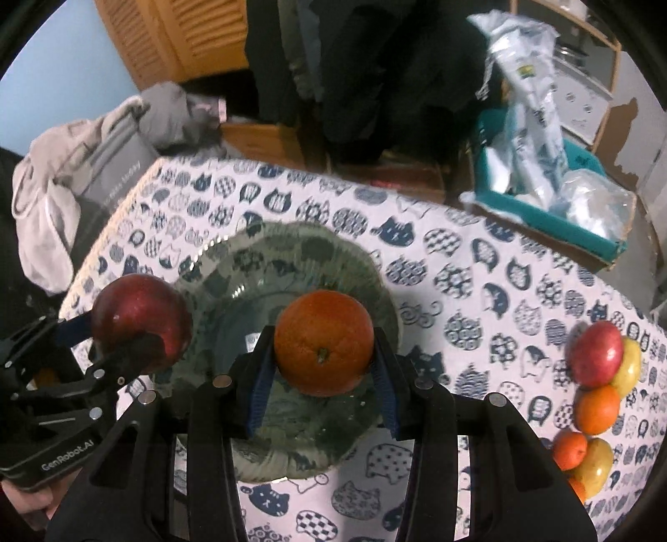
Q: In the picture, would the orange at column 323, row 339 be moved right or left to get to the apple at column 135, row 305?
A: left
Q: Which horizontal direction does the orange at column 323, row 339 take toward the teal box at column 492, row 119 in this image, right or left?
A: right
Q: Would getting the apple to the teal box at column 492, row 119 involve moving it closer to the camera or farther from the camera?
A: farther
